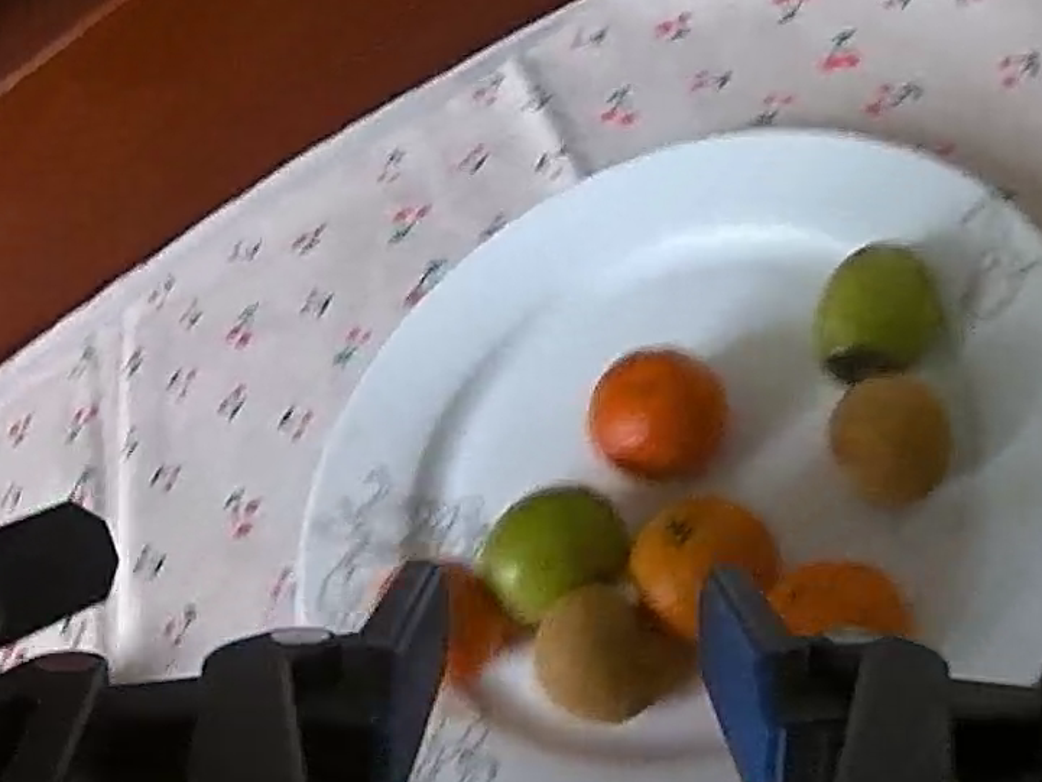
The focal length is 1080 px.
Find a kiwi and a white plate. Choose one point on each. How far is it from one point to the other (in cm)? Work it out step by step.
Kiwi: pixel (609, 649), depth ~ 21.2 cm
White plate: pixel (1039, 289), depth ~ 22.9 cm
Offset in the image plane ~ 12.4 cm
Depth offset = 22.9 - 21.2 = 1.7 cm
Straight-line distance = sqrt(offset in the image plane**2 + depth offset**2) = sqrt(12.4**2 + 1.7**2) = 12.5 cm
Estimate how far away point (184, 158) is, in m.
0.404
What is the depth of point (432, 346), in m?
0.311
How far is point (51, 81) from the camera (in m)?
0.363
